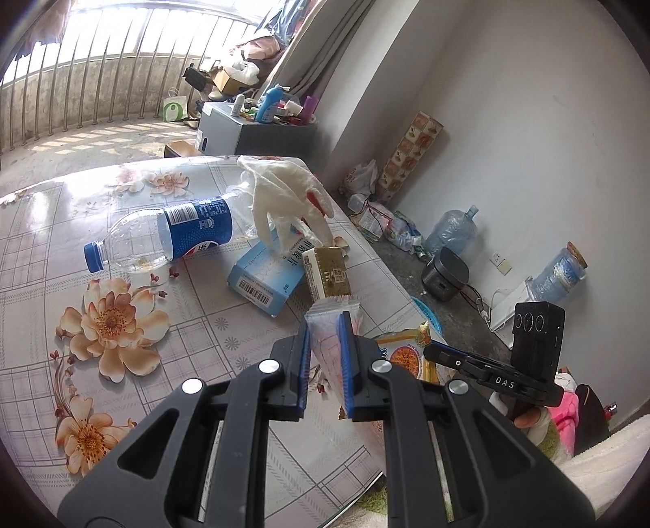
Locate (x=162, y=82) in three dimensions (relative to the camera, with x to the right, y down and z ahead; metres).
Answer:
(-1.367, -1.465, 1.336)

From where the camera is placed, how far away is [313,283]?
0.29 m

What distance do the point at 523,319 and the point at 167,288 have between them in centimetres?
41.1

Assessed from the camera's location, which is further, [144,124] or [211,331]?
[144,124]

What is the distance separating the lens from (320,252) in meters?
0.29

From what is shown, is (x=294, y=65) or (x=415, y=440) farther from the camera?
(x=294, y=65)

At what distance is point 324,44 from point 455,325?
5.975 feet

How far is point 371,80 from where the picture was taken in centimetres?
111.1

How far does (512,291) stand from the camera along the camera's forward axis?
1410mm

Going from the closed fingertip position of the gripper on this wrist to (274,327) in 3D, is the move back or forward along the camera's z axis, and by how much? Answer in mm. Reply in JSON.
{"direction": "forward", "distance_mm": 132}

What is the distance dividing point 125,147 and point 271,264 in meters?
1.64

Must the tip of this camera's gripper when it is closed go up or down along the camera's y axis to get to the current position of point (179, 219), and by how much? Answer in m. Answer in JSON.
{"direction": "up", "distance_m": 0.075}

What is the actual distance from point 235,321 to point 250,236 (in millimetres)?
137

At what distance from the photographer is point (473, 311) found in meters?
1.42

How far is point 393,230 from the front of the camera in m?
1.51

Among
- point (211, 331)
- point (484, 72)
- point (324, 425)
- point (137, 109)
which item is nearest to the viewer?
point (324, 425)

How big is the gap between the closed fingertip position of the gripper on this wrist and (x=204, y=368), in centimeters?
14.7

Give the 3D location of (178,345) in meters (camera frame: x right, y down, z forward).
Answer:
(-0.142, 0.083, 0.198)

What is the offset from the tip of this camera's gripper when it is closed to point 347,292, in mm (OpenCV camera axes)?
(25, 7, 171)

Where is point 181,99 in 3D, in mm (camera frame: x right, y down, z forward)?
(-1244, -1359, 1538)

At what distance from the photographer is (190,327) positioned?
0.708ft

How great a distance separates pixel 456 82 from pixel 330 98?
36.96 inches

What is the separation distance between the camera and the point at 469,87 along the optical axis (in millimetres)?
1220

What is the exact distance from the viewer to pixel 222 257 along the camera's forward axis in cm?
29.6

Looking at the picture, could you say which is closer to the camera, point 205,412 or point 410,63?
point 205,412

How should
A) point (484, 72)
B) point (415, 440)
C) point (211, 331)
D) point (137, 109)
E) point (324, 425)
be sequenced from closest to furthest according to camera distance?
point (415, 440) → point (324, 425) → point (211, 331) → point (484, 72) → point (137, 109)

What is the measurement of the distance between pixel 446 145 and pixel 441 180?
0.26 metres
